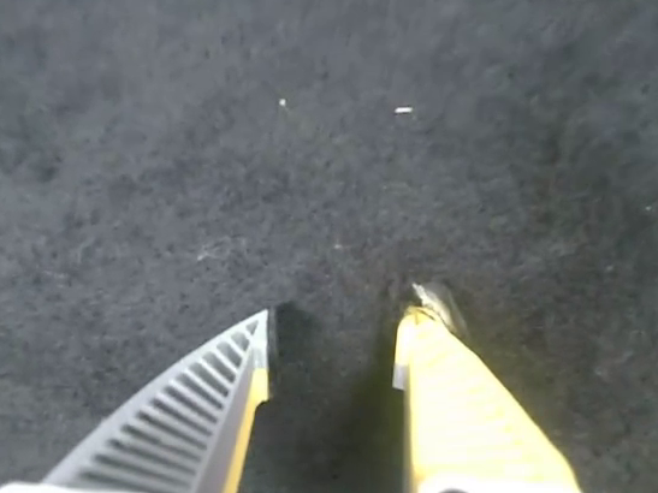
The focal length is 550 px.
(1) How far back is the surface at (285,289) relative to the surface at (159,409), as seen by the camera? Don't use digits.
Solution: three centimetres
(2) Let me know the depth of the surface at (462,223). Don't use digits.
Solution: twelve centimetres
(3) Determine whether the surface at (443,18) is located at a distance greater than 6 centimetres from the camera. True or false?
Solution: true
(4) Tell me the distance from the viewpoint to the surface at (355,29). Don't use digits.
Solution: eleven centimetres
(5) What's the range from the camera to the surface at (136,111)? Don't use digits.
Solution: eleven centimetres
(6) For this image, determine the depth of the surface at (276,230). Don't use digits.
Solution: eleven centimetres
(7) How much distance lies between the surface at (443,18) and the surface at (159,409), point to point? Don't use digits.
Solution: nine centimetres
